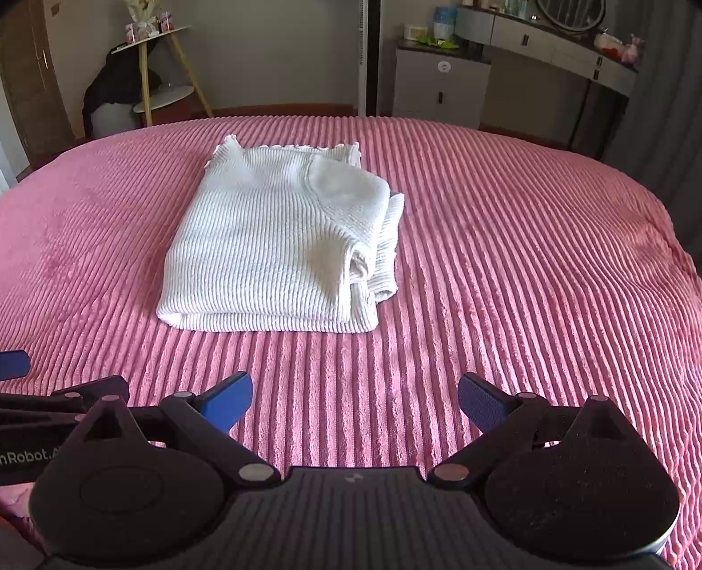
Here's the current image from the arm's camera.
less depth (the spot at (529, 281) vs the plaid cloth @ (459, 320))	No plaid cloth in this image
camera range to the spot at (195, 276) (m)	0.253
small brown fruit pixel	Not visible
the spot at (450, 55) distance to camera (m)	1.082
